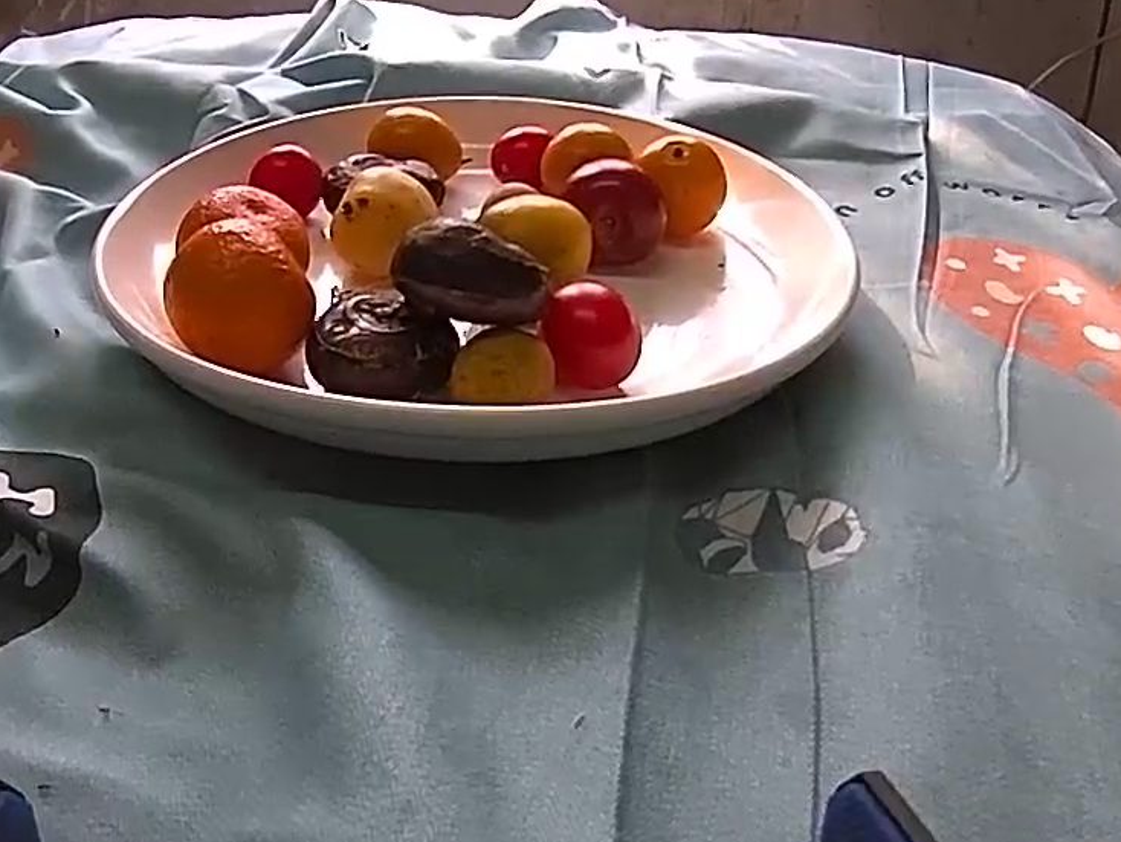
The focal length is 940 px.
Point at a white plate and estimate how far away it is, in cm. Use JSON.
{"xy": [733, 309], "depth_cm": 29.9}
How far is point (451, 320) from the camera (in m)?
0.25
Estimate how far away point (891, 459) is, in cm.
23.0
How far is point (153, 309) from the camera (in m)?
0.28
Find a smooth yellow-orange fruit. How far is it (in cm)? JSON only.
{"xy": [232, 289], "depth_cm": 24.5}
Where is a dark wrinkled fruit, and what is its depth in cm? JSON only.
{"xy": [376, 344], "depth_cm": 24.9}
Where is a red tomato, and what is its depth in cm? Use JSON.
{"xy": [588, 330], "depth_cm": 25.1}
